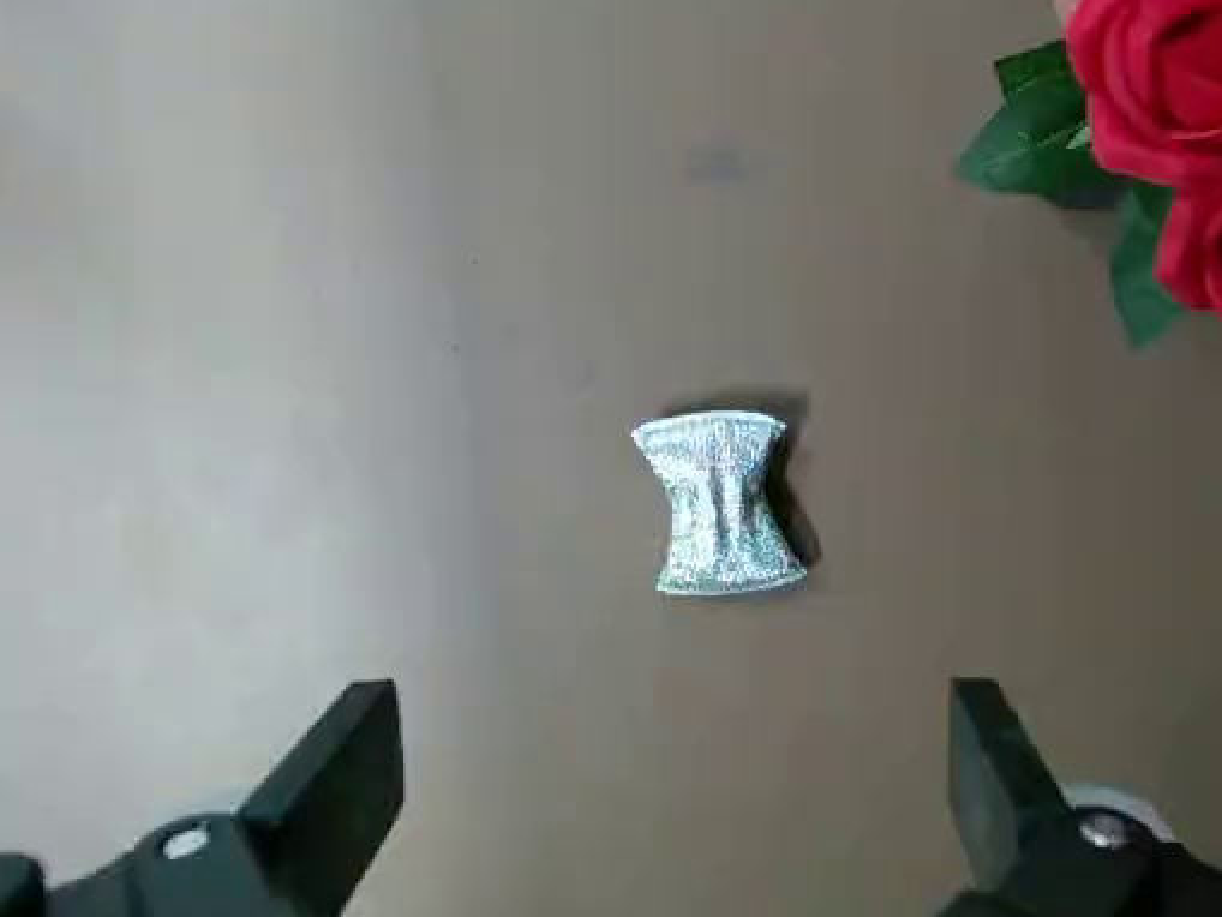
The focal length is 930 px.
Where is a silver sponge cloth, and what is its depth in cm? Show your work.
Pixel: (726, 550)
Endpoints: (705, 414), (732, 594)
Apparent span = sqrt((732 - 705)^2 + (594 - 414)^2) = 182 px
True span: about 11.7 cm
Distance = focal length * true span / apparent span = 930 * 11.7 / 182 = 59.8 cm
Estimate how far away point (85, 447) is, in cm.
60.7
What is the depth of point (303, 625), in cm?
61.6
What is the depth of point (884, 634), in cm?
60.4
